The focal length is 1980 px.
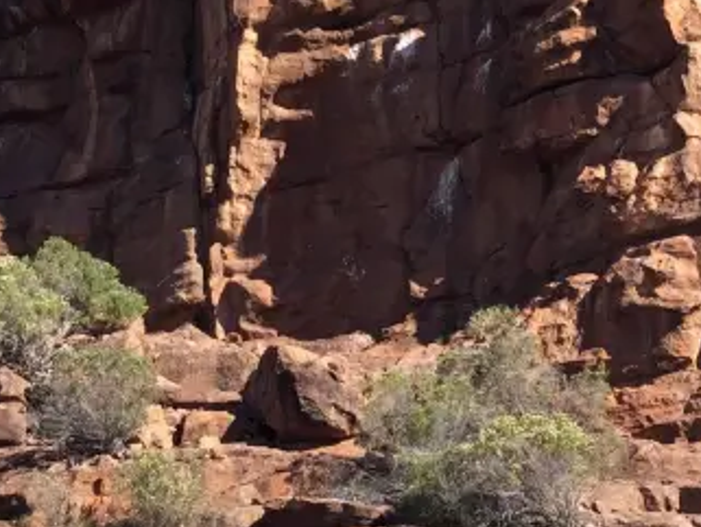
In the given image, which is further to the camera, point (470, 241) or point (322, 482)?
point (470, 241)

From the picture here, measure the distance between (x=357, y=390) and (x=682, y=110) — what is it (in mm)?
5495

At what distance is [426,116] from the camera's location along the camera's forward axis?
27750 mm

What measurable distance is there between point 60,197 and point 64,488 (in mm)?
11350

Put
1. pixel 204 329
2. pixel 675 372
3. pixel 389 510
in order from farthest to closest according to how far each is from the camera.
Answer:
pixel 204 329 → pixel 675 372 → pixel 389 510

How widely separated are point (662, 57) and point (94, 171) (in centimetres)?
992

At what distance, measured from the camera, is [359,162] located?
28304mm

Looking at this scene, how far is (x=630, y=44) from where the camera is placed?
25843 mm

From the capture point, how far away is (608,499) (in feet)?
66.8

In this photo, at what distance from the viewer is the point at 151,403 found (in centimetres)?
2366

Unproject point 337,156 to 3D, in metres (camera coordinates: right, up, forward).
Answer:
(-0.19, 1.54, 28.48)

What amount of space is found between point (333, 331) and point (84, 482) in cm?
715

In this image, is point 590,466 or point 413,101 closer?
point 590,466

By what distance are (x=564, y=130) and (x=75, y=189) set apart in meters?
8.93

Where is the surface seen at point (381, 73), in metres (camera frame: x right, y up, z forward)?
(0.44, 2.73, 28.46)

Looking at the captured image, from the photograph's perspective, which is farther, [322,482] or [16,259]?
[16,259]

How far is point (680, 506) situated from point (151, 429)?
5992 millimetres

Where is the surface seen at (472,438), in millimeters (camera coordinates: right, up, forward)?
(1313, -1879, 21390)

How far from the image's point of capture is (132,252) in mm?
29765

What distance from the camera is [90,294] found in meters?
27.7

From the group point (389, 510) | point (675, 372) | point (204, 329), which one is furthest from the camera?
point (204, 329)

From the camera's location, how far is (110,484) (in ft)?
68.1

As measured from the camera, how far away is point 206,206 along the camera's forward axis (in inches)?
1147
